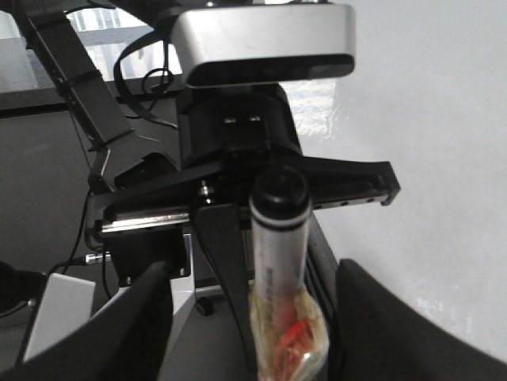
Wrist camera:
Question: Aligning with the capped marker at pixel x=279, y=239. Lateral correction? Vertical correction? Report lengths in cm.
Answer: 0.6 right, 1.3 up

Question: How far is the capped marker at pixel x=279, y=239 in front of your fingers, counting only the direction they point? Report lengths in cm.
Answer: 0.7

